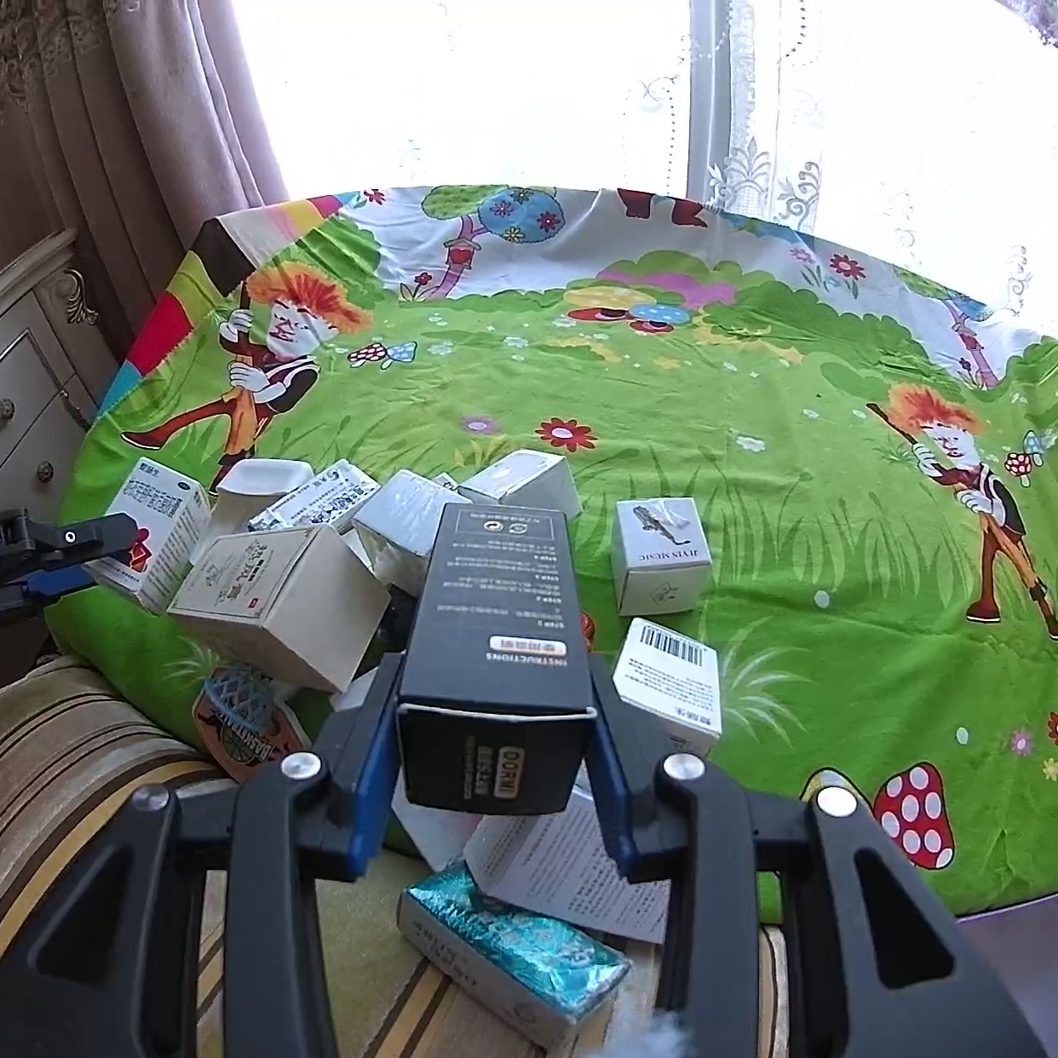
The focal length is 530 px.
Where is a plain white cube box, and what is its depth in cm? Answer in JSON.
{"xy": [658, 548], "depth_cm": 22.7}
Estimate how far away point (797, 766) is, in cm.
19.3
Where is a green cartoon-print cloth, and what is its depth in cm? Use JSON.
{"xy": [923, 609], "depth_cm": 22.9}
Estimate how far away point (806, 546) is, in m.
0.266
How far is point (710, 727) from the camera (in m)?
0.154
